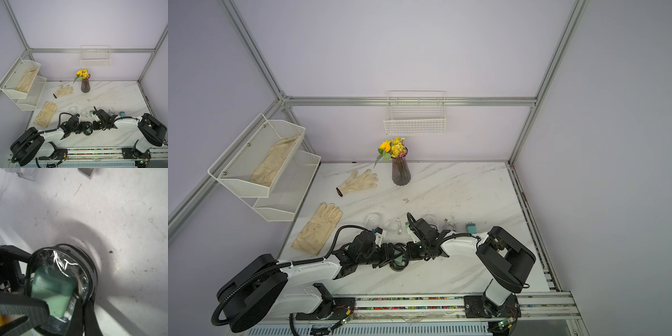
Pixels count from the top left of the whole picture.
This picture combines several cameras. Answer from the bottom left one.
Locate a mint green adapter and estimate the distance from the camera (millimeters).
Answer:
(51, 289), 90 millimeters

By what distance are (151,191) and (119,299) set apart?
0.081 m

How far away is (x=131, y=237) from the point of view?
0.069 m

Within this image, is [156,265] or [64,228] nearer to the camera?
[156,265]

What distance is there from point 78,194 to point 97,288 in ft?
0.292

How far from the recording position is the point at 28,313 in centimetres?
7.2

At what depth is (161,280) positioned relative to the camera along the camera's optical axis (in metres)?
0.064

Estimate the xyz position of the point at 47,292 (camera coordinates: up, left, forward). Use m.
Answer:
(-0.037, 0.036, 0.091)

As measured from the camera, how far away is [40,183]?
0.126 meters

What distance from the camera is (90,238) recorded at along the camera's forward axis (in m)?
0.092

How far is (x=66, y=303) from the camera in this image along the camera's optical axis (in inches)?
3.62

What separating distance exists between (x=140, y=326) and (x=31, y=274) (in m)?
0.118

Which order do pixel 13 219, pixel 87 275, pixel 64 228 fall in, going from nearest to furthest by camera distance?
pixel 87 275, pixel 64 228, pixel 13 219

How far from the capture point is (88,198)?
8.4 cm

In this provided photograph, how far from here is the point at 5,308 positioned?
2.59 inches

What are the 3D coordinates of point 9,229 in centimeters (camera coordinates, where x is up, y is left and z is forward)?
(5.5, 19.8, 24.6)

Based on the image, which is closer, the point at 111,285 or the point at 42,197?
the point at 111,285

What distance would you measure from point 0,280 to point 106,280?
141mm
